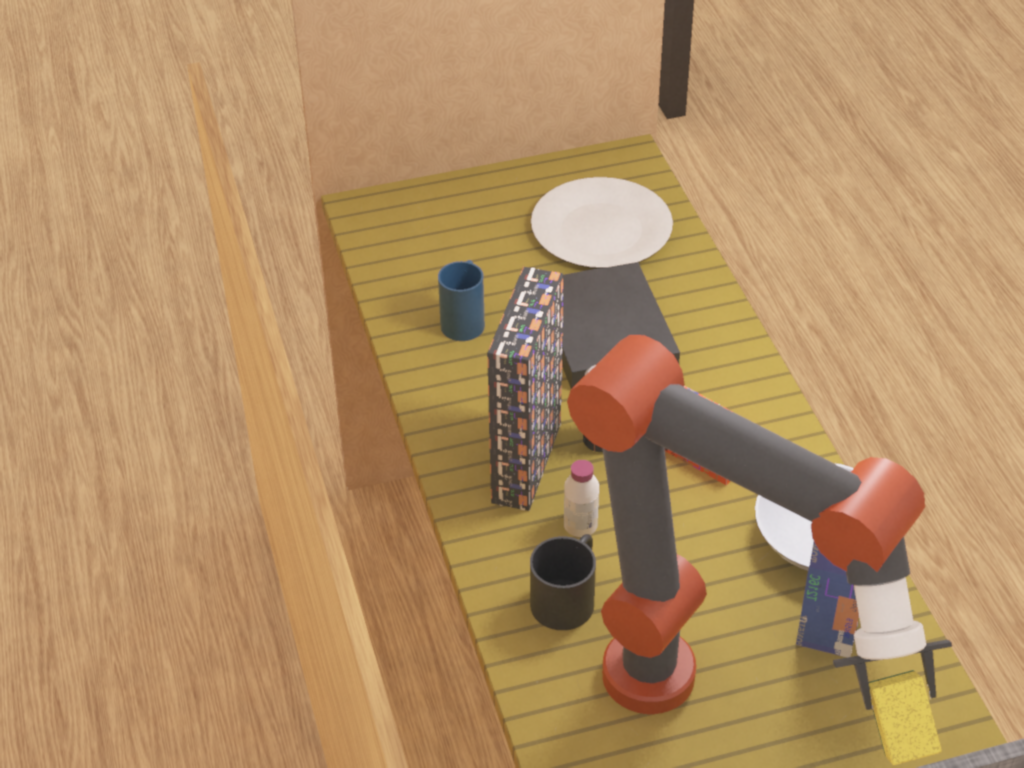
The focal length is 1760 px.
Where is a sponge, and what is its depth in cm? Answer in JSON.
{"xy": [904, 717], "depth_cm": 193.0}
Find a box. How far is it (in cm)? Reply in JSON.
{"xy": [525, 387], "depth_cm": 227.1}
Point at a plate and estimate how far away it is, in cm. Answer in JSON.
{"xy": [601, 222], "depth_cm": 288.1}
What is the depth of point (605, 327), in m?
2.648
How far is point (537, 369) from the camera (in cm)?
230.3
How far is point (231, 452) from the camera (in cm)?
353.5
